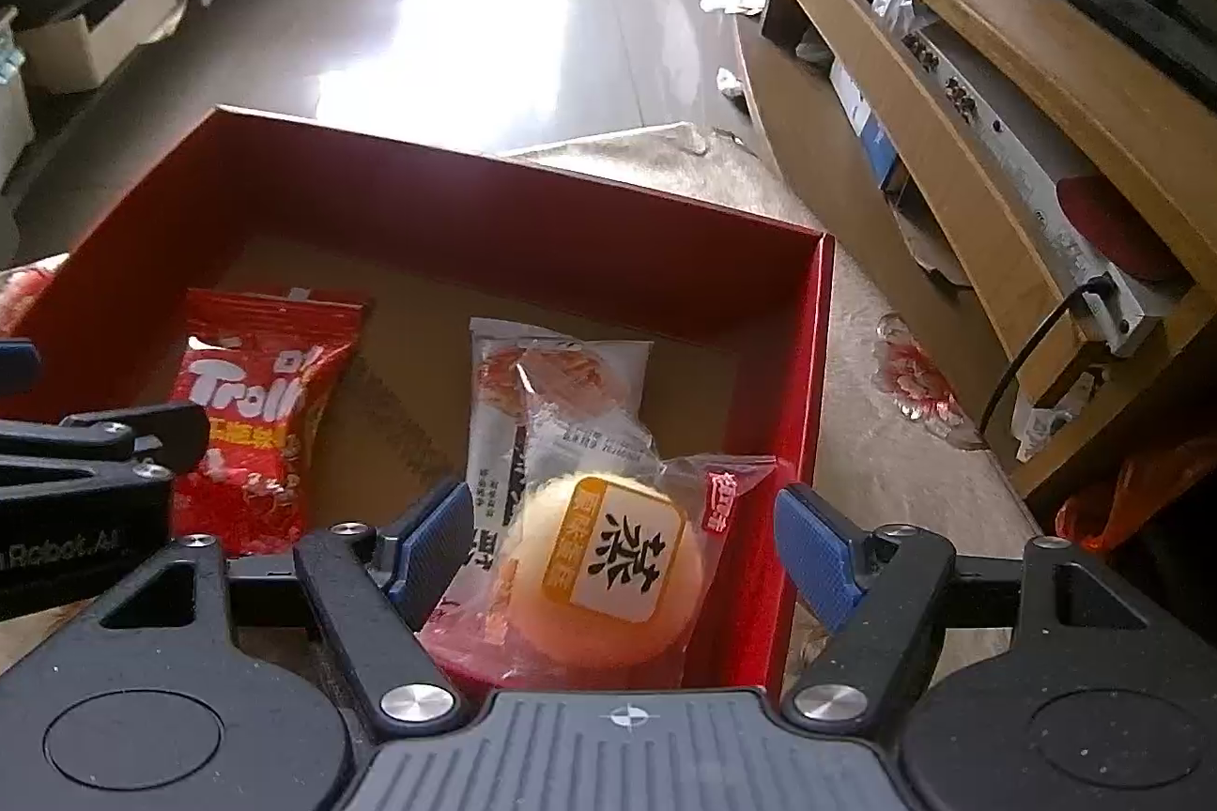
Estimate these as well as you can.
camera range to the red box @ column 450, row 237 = 29.6 centimeters.
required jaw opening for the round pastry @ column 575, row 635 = 5.2 centimeters.
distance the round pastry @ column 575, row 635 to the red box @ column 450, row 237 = 18.4 centimeters.
